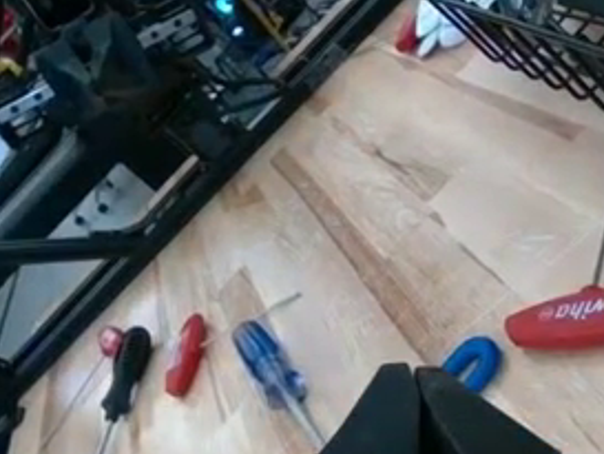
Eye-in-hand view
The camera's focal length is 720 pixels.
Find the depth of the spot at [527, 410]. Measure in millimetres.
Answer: Around 277 millimetres
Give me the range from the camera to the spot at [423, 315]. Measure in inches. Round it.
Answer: Around 15 inches
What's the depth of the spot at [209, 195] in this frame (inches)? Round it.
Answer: Around 30 inches
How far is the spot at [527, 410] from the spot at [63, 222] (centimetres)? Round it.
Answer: Around 92 centimetres
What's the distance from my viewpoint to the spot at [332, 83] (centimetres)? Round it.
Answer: Around 73 centimetres
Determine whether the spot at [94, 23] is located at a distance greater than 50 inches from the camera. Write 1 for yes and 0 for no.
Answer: 0
